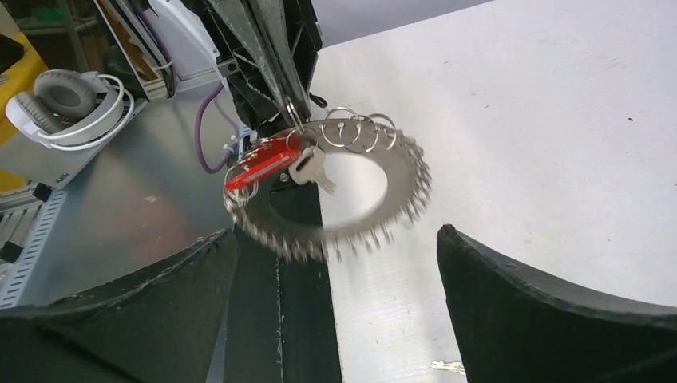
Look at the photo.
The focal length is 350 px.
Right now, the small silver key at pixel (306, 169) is 7cm from the gripper tips.
